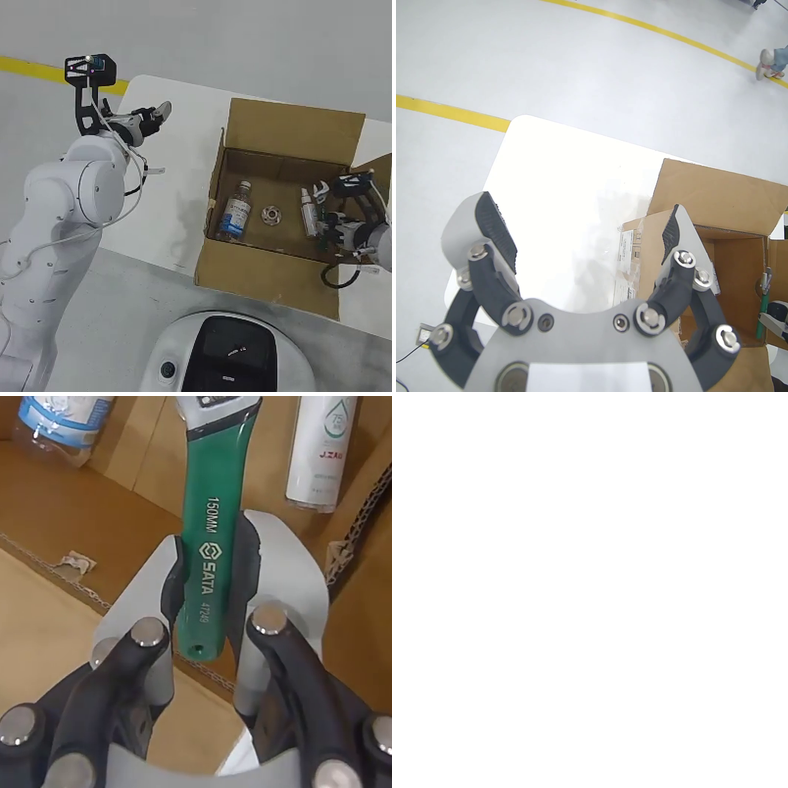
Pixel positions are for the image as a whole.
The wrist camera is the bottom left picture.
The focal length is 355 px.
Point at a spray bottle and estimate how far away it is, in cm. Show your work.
Location: (325, 418)
Edges: (300, 399), (355, 410)
Size in the image = √((355 − 300)² + (410 − 399)²) = 56 px
Real size ≈ 3.8 cm
Depth = focal length × real size ÷ size in the image = 355 × 3.8 ÷ 56 = 24.1 cm
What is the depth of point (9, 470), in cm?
27.3
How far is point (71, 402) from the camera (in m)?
0.28
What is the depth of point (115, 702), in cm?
7.1
